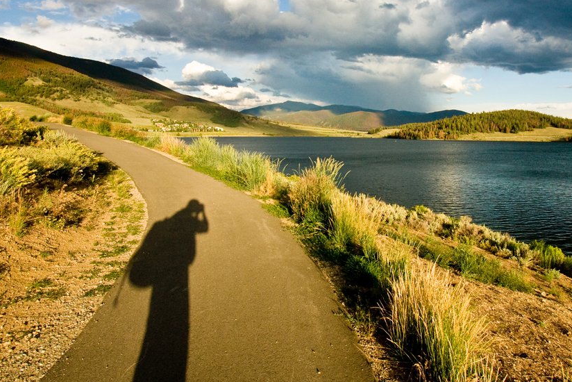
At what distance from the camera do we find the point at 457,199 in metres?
22.0

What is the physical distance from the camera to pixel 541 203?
20378 mm

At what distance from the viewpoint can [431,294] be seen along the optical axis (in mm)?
3928

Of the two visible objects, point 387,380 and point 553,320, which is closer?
point 387,380

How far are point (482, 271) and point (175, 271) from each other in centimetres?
648

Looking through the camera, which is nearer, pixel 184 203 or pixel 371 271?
pixel 371 271

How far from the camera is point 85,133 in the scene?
30580 mm

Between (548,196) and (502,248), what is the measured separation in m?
17.7

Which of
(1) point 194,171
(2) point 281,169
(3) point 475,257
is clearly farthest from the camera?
(2) point 281,169

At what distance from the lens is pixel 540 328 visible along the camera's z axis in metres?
4.37

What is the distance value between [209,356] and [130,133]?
32.8 m

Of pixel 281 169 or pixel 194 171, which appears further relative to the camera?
pixel 281 169

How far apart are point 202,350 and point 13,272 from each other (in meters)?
3.57

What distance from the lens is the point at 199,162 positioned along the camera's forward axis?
18878 millimetres

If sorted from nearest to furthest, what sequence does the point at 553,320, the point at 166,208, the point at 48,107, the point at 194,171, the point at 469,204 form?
the point at 553,320 → the point at 166,208 → the point at 194,171 → the point at 469,204 → the point at 48,107

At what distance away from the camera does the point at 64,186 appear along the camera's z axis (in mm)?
9231

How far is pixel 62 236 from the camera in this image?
21.6 feet

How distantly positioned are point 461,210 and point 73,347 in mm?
20356

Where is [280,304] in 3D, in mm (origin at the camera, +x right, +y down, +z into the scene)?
(-81, 1741, 4779)

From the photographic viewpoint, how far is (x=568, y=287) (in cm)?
732

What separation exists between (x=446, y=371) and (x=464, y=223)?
1145 cm

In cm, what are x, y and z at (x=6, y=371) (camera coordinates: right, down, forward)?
(-285, 186, 333)

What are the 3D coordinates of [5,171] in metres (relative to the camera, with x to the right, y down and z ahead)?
(-6.33, -0.44, 7.51)
